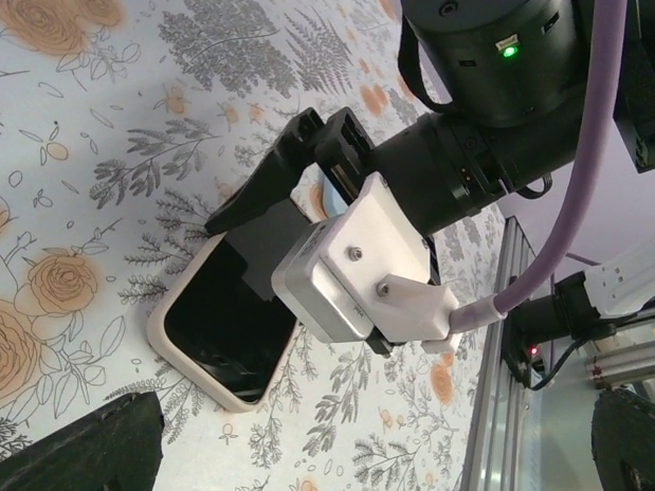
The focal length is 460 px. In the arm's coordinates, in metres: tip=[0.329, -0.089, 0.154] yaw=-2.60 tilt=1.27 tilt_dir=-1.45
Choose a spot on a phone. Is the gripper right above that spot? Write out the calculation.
Phone: pixel (223, 325)
Spot straight below the gripper: (61, 488)
Offset right in the picture ~ 0.048 m
Offset up in the picture ~ 0.083 m
Picture right, in the arm's axes = (cos(yaw), sin(yaw)) = (cos(-2.60), sin(-2.60)) = (-0.857, -0.516)
Picture up, in the arm's axes = (-sin(yaw), cos(yaw)) = (0.516, -0.857)
Move = offset right * picture right + offset up * picture up = 0.048 * (-0.857, -0.516) + 0.083 * (0.516, -0.857) = (0.002, -0.096) m
New position = tip + move = (0.329, -0.089) + (0.002, -0.096) = (0.331, -0.185) m
Length of the move = sqrt(0.002**2 + (-0.096)**2) = 0.096 m
Lined up (within 0.02 m)? 0.096 >= 0.02, so no
